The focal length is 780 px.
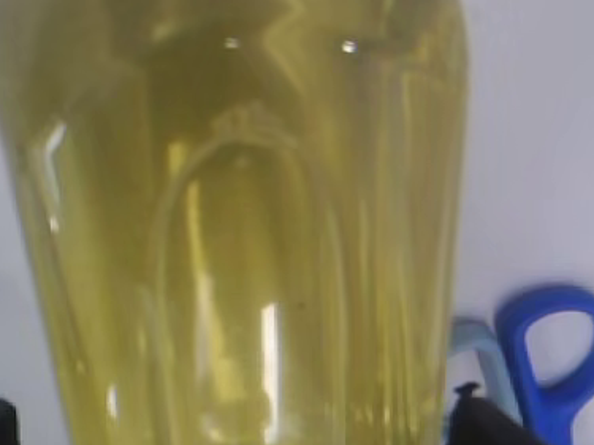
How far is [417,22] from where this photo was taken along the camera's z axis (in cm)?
14.6

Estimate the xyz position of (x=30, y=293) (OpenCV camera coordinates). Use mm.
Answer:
(-55, 15, 156)

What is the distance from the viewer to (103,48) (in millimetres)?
131

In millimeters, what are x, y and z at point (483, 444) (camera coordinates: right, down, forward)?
(24, 29, 105)

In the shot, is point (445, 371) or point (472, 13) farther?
point (445, 371)

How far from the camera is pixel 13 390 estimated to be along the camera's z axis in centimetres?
16.7

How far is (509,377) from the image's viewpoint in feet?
0.614

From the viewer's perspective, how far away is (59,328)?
0.157 meters

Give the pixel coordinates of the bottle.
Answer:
(220, 292)

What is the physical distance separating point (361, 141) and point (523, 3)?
0.125 feet

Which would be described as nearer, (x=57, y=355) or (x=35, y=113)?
(x=35, y=113)

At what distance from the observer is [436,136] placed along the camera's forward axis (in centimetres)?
15.7

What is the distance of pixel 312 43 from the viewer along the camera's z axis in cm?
13.9

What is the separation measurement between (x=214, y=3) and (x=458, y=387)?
109 mm

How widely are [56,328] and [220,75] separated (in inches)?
2.54

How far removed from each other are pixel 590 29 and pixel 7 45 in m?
0.107

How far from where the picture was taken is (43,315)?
0.158m
